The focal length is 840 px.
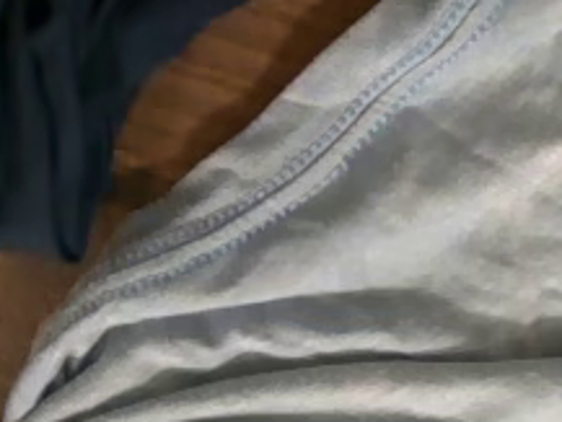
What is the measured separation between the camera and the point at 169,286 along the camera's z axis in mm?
200

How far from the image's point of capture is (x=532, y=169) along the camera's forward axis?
0.635 feet

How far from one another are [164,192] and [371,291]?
0.054m

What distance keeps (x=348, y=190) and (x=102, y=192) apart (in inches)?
2.18

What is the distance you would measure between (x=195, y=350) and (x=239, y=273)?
0.073 feet

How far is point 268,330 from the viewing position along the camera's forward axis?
0.203 metres

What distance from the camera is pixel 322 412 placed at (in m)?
0.207

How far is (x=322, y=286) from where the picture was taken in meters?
0.200

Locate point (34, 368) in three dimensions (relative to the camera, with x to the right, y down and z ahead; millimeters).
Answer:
(-58, 38, 204)

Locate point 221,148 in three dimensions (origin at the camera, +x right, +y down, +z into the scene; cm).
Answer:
(-1.3, -1.4, 19.3)

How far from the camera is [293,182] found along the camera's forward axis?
19.5cm

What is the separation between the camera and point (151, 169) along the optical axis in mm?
194

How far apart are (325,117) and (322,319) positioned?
0.048 metres

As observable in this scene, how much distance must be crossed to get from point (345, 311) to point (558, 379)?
0.056 meters

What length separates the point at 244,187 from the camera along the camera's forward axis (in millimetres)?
195

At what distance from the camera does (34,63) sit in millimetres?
162

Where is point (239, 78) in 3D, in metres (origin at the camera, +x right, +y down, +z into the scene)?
(-0.009, -0.029, 0.189)

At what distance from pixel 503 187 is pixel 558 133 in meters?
0.018
